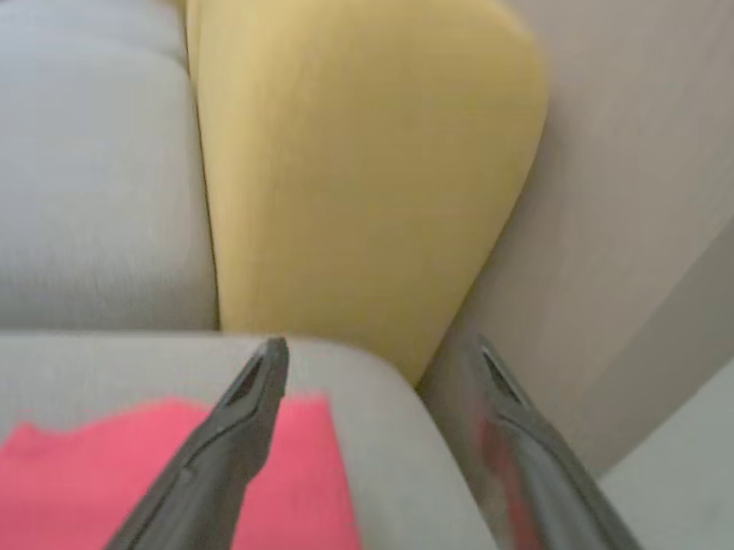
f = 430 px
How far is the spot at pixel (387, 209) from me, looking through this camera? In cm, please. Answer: 42.4 cm
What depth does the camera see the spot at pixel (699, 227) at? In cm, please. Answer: 32.9 cm
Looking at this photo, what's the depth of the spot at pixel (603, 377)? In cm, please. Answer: 38.7 cm
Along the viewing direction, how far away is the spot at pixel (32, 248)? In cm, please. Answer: 43.1 cm
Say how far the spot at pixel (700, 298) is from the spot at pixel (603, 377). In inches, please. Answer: 4.1 in
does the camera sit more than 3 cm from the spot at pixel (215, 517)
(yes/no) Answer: yes
